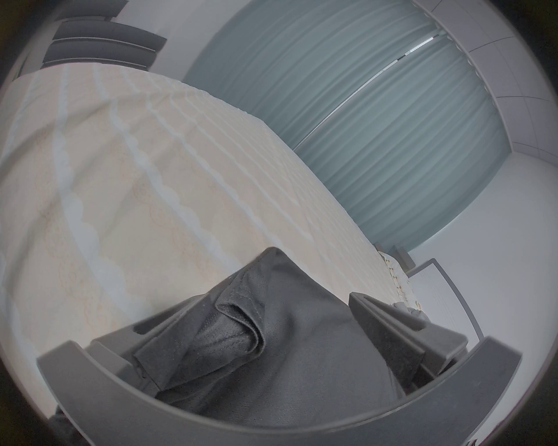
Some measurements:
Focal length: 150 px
farther object (the point at (287, 242) | the point at (366, 127)): The point at (366, 127)
the point at (211, 289) depth value: 0.094m
farther object (the point at (236, 235) | the point at (342, 181)): The point at (342, 181)
camera range to the point at (173, 183): 0.123m
camera depth of the point at (360, 272): 0.383m
straight-line distance the point at (287, 242) to the point at (342, 181): 1.299m
